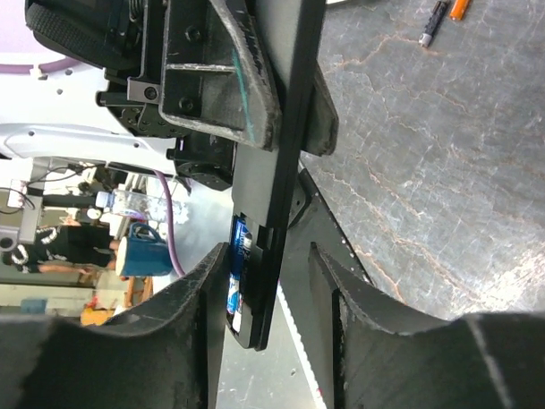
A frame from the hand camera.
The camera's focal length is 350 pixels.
(1) Determine whether the surface at (x=475, y=115) or the surface at (x=387, y=309) is closer to the camera.
Solution: surface at (x=387, y=309)
(2) How far into the scene is the surface at (x=489, y=372), counting from the camera (inches)? Number only.
Solution: 1.3
(3) How far apart are the surface at (x=411, y=302) and the surface at (x=96, y=281) in real space, point to point (inches)? Number only.
Solution: 198.2
